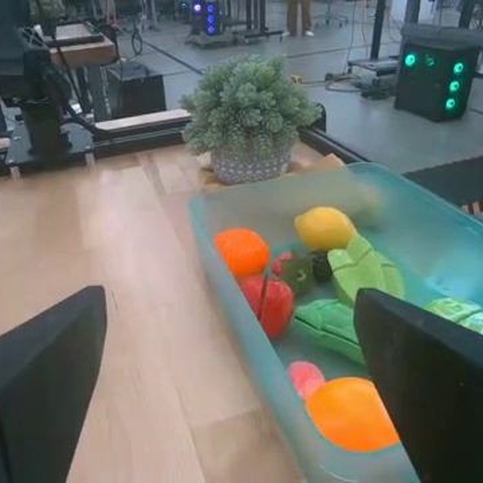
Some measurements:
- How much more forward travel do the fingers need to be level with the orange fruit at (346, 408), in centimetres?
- About 7.5 centimetres
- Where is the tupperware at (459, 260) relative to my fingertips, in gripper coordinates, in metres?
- Right by 0.199 metres, then down by 0.081 metres, then forward by 0.218 metres
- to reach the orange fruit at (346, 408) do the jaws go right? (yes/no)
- Yes
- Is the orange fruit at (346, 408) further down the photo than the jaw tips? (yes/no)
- Yes
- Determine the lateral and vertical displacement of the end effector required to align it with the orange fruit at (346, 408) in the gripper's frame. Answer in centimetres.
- Right by 6.5 centimetres, then down by 9.9 centimetres
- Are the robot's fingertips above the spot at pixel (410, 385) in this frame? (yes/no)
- Yes
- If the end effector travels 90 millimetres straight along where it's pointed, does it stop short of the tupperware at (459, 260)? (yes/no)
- Yes
